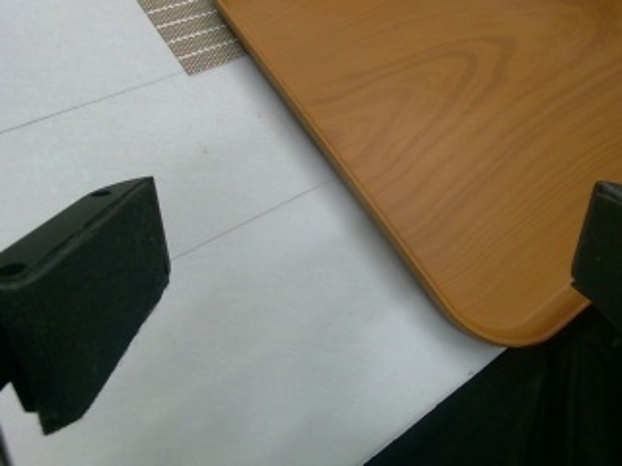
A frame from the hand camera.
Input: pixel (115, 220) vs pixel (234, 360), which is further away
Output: pixel (234, 360)
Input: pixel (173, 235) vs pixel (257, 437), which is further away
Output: pixel (173, 235)
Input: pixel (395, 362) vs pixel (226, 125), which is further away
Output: pixel (226, 125)
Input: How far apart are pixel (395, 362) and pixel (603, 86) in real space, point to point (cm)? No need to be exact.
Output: 22 cm
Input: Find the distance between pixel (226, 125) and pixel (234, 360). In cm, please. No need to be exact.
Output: 11 cm
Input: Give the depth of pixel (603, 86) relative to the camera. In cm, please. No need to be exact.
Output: 24 cm
